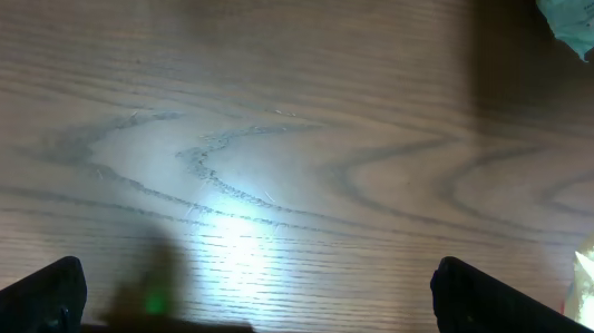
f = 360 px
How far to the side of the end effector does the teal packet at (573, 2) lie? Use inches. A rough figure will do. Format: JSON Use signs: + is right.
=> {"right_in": 9}
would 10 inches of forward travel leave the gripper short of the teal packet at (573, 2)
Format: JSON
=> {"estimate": false}
